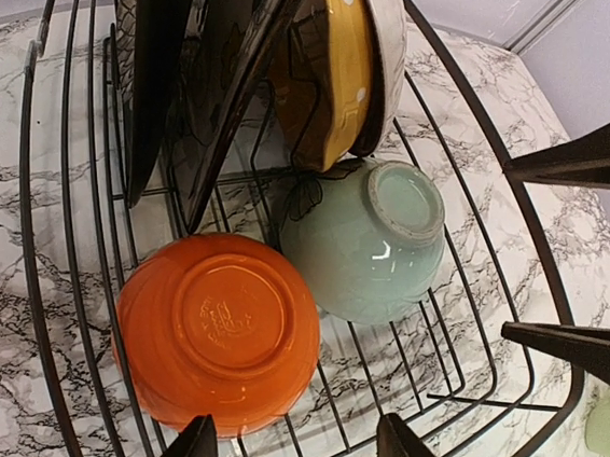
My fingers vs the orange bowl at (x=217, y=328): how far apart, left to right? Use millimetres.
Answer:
From here, 34 mm to the left.
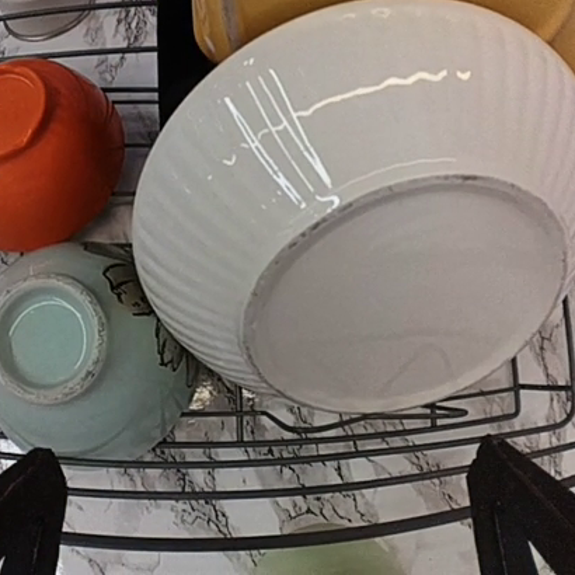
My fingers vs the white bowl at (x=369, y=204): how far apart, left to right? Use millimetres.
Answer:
From here, 26 mm to the right.
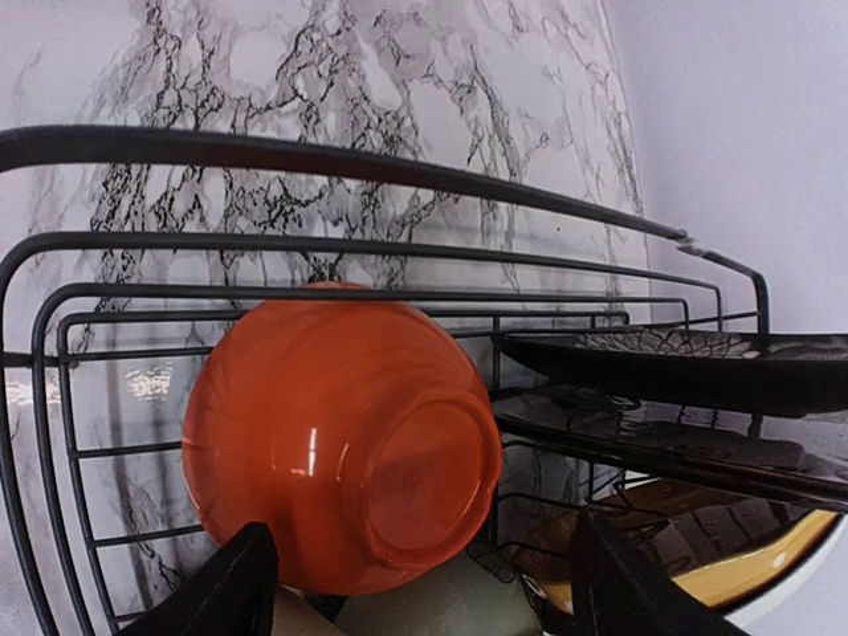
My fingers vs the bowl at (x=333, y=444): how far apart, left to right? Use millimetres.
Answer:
From here, 22 mm to the left.
